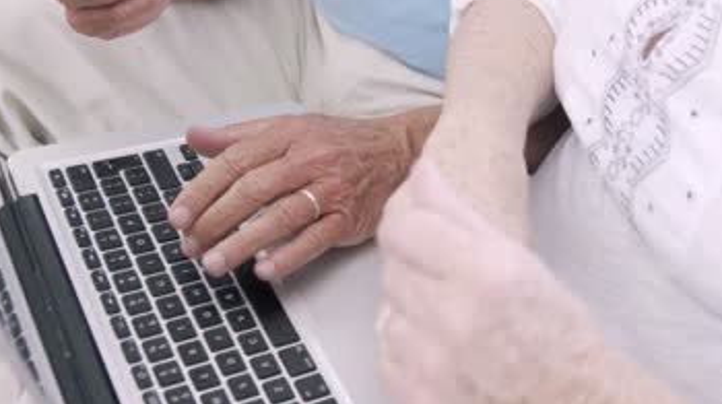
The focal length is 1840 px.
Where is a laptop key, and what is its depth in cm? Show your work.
Pixel: (269, 312)
Edges: (244, 266), (289, 343)
Span in pixels = √((289 - 244)² + (343 - 266)²) = 89 px
Physical span ≈ 6.0 cm
Distance from the camera = focal length · physical span / span in pixels = 1840 · 6.0 / 89 = 124.0 cm
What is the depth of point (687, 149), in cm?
115.4
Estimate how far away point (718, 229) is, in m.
1.131
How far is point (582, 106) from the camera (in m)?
1.249
